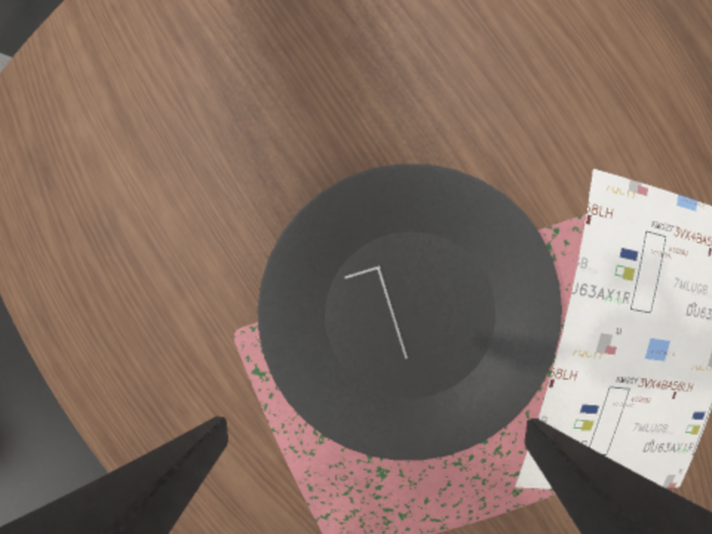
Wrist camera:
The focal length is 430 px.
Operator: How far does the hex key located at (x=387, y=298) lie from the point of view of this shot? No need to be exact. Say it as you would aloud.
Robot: thirty-four centimetres
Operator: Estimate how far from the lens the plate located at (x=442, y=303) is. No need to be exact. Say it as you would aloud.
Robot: thirty-four centimetres
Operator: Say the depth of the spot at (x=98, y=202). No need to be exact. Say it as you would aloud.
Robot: thirty-six centimetres
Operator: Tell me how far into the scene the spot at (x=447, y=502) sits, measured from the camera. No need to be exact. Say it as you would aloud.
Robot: thirty-six centimetres
